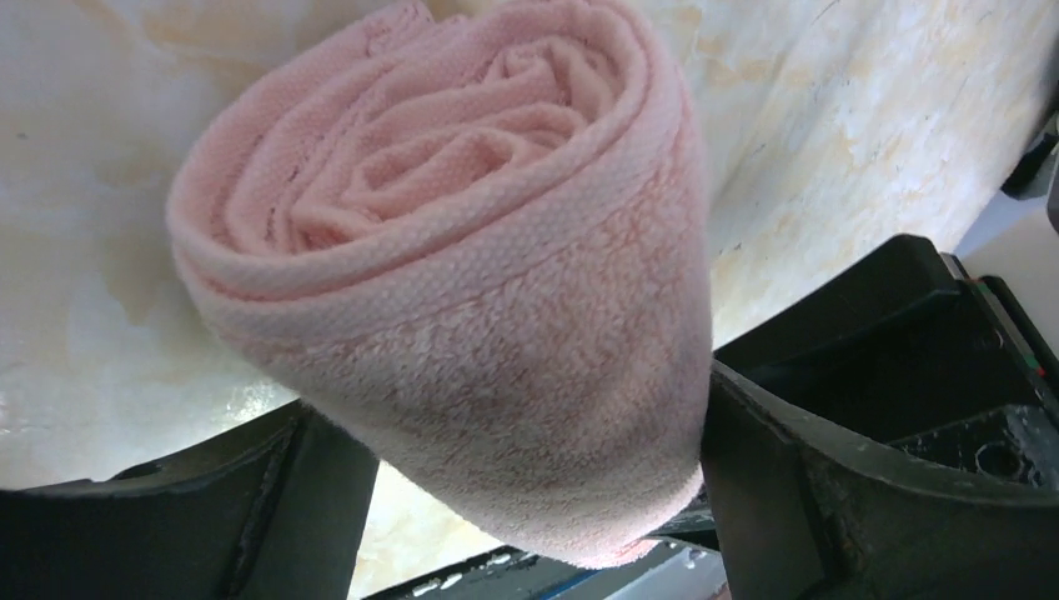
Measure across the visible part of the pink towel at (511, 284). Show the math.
Physical span ≈ 7.9 cm
Edges: (188, 288), (706, 282)
Span in the image = sqrt((706 - 188)^2 + (288 - 282)^2) = 518 px
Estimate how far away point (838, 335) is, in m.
0.159
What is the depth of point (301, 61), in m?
0.096
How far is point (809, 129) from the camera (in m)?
0.250
